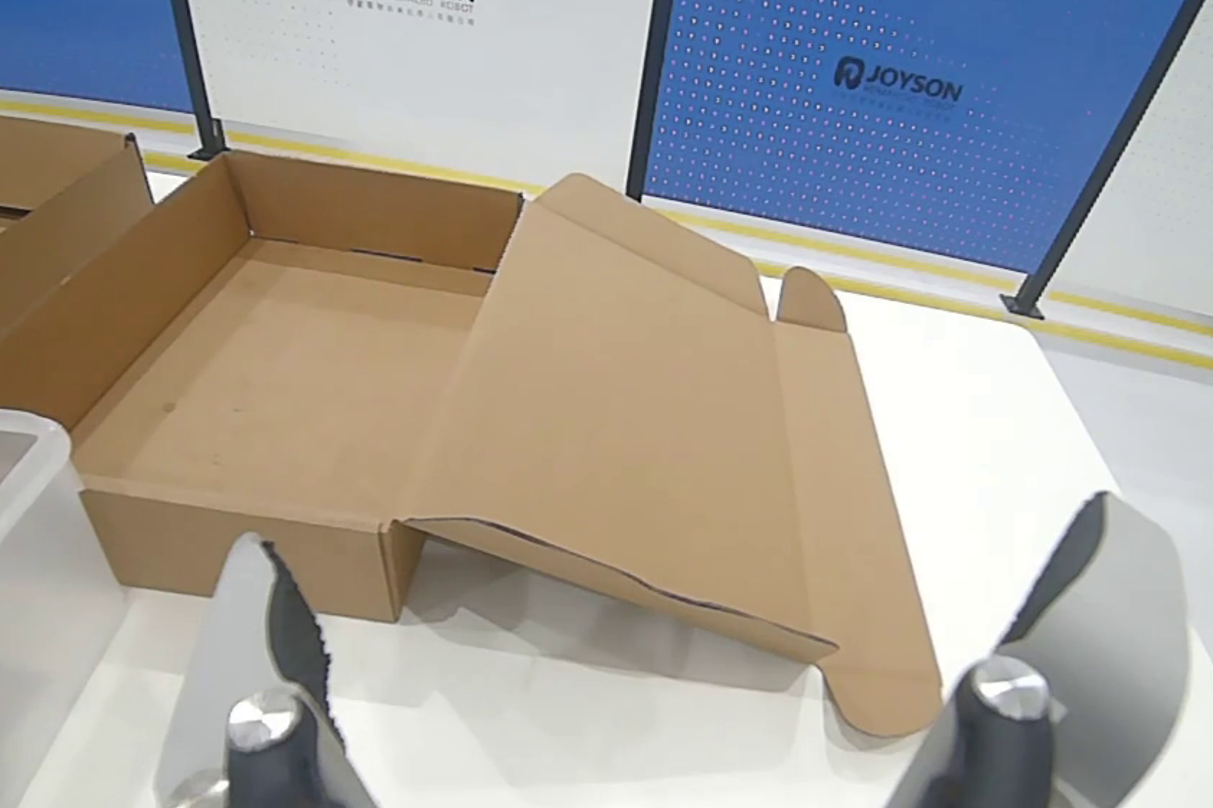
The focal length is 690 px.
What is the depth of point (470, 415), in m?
0.322
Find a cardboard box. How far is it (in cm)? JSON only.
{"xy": [303, 356], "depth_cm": 42.8}
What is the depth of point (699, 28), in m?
2.014
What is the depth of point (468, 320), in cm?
47.8
